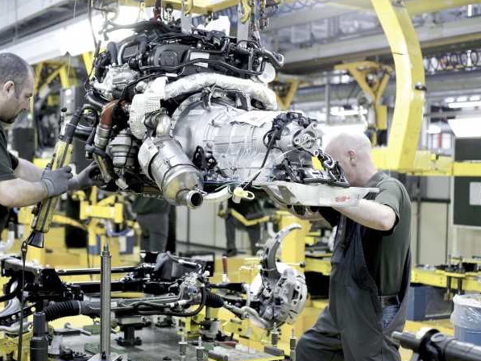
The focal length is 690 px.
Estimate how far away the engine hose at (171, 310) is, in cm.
377.5
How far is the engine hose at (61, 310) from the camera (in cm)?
353.5
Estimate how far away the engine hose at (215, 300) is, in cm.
397.9
